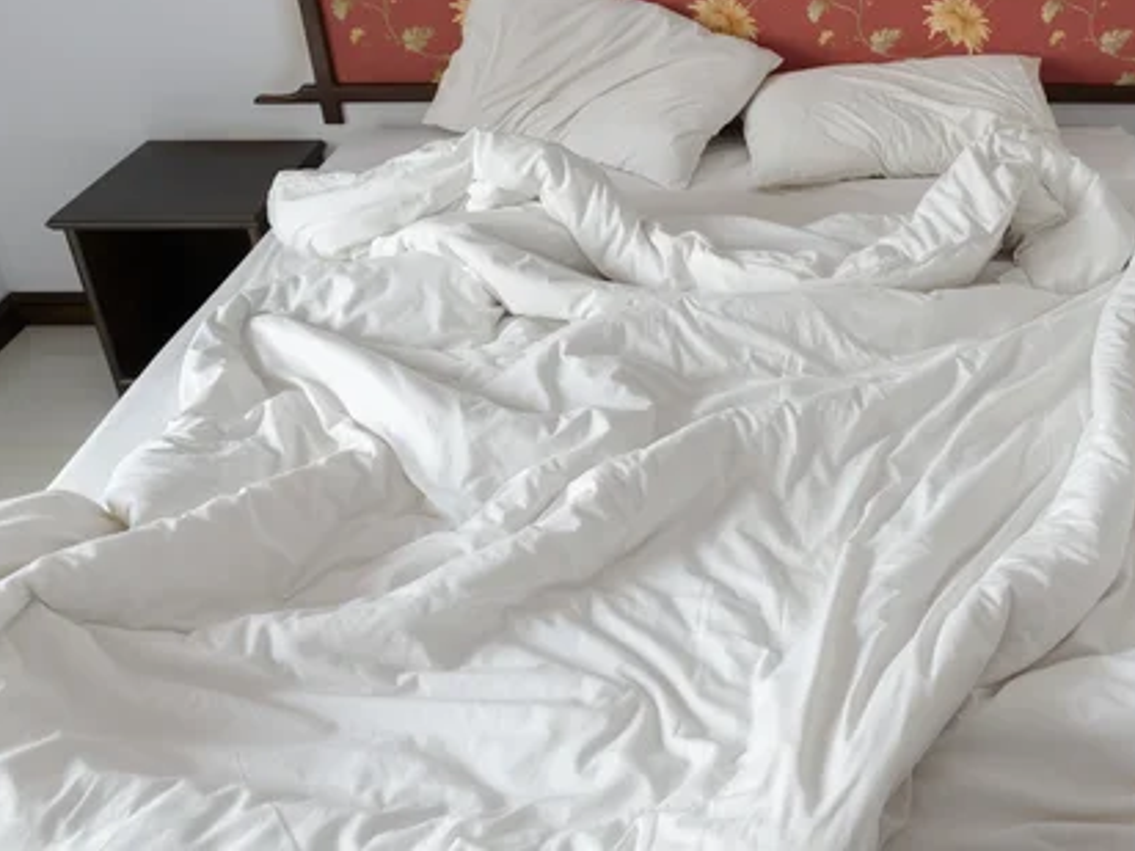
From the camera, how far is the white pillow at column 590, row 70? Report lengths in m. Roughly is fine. ~3.0 m.
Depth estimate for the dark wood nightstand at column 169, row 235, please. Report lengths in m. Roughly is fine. ~3.2 m.
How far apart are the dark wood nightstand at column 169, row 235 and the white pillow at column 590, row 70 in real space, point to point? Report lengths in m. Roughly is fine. ~1.0 m.
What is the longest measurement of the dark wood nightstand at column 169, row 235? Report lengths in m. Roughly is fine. ~0.5 m.
